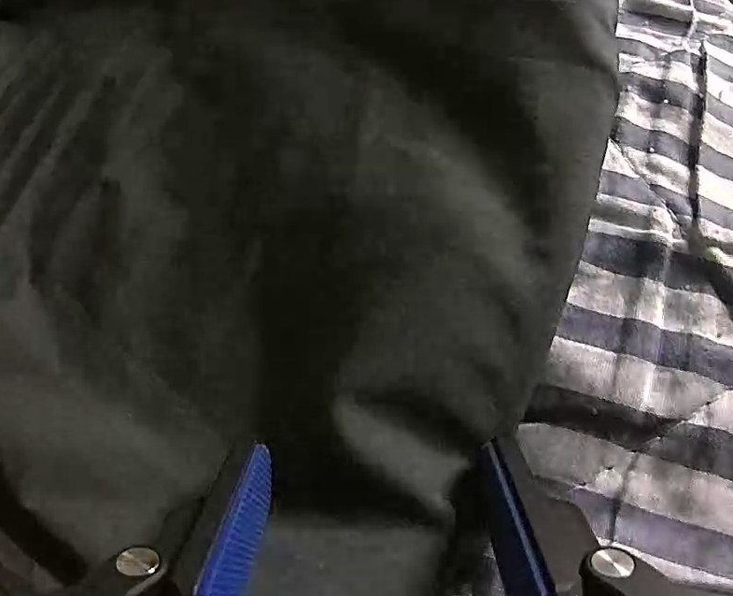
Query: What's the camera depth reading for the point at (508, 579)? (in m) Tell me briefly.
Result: Estimated at 0.088 metres.
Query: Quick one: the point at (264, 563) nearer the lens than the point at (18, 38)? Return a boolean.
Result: true
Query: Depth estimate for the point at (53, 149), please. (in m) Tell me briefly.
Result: Close to 0.187 metres.
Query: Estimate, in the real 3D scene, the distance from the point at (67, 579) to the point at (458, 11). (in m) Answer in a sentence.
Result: They're about 0.191 metres apart.
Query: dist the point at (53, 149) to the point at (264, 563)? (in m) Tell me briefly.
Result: ~0.164 metres
